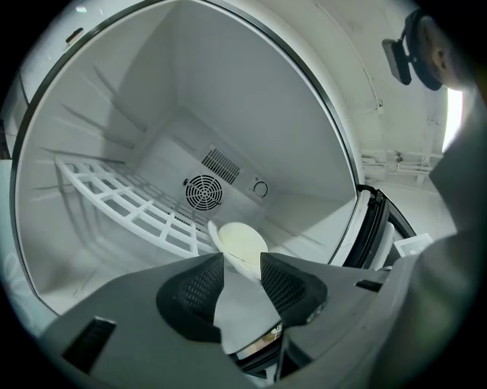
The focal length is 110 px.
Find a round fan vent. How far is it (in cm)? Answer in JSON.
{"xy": [203, 191], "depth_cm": 24.8}
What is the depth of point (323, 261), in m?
0.156
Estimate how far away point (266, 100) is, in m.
0.115
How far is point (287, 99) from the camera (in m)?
0.100
